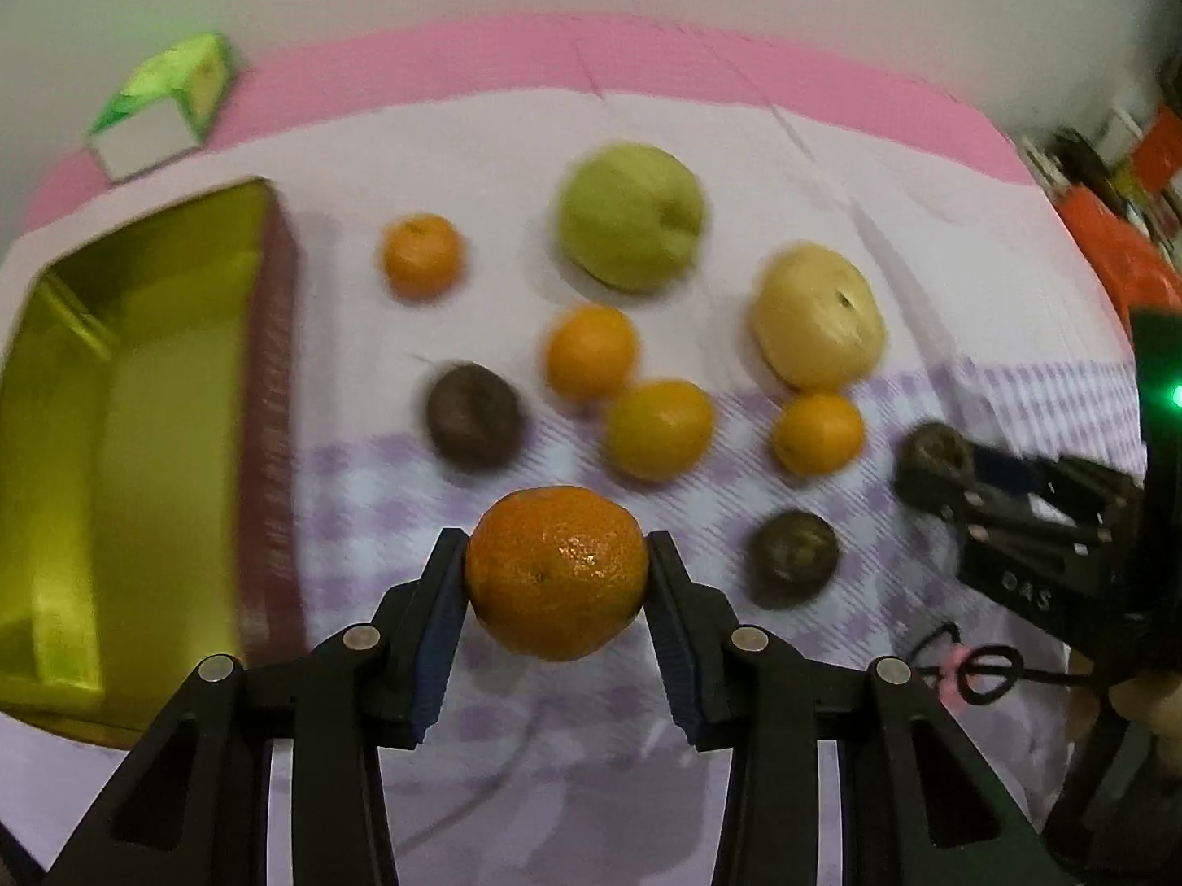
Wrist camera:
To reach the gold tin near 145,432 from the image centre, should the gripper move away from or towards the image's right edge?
away from
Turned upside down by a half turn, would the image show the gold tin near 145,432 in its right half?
yes
